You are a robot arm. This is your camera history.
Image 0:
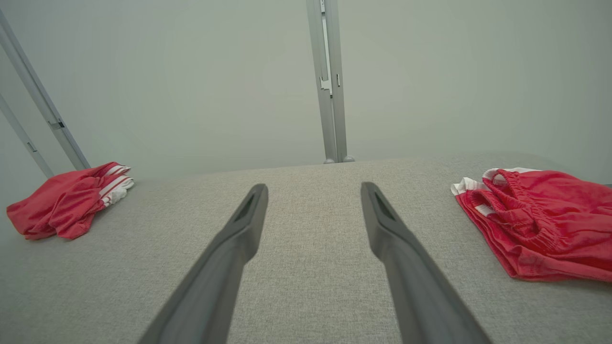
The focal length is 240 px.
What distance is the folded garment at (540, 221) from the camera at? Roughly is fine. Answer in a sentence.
The folded garment at (540, 221) has a depth from the camera of 21 centimeters.

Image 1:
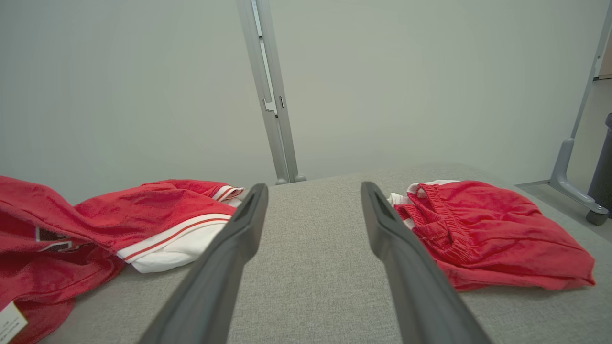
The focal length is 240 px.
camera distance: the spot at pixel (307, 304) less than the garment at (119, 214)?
yes

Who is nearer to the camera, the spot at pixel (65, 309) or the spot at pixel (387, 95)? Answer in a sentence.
Checking the spot at pixel (65, 309) against the spot at pixel (387, 95), the one with less depth is the spot at pixel (65, 309).

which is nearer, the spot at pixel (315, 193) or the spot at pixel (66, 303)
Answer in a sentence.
Of the spot at pixel (315, 193) and the spot at pixel (66, 303), the camera is closer to the spot at pixel (66, 303).

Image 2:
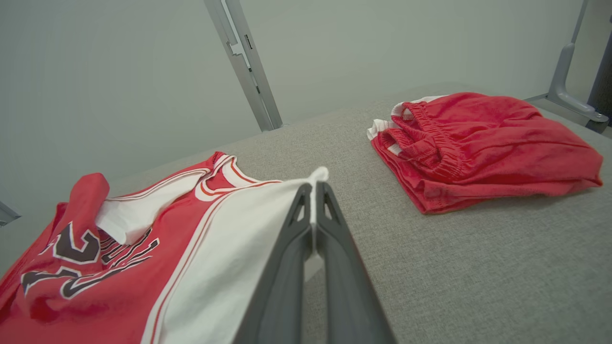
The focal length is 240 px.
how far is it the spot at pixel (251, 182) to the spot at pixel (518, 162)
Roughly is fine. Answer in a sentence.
As the crow flies, the spot at pixel (251, 182) to the spot at pixel (518, 162) is 27 centimeters.

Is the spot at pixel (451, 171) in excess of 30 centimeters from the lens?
no

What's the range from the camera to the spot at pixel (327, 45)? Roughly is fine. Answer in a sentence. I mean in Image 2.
Measured from the camera, the spot at pixel (327, 45) is 64 centimeters away.

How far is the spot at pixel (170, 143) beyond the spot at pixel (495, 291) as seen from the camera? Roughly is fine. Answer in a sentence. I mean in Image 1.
The depth of the spot at pixel (170, 143) minus the depth of the spot at pixel (495, 291) comes out to 51 centimeters.

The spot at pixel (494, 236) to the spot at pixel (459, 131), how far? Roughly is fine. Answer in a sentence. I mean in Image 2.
The distance separating the spot at pixel (494, 236) and the spot at pixel (459, 131) is roughly 11 centimeters.

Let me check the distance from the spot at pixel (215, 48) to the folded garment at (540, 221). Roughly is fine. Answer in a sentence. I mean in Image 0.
In the real scene, the spot at pixel (215, 48) and the folded garment at (540, 221) are separated by 78 centimeters, point to point.

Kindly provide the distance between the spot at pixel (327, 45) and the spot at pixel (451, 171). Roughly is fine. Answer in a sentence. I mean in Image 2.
From the spot at pixel (327, 45) to the spot at pixel (451, 171) it is 57 centimeters.

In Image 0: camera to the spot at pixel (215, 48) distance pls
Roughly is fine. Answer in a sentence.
Relative to the camera, the spot at pixel (215, 48) sits at a depth of 68 centimeters.

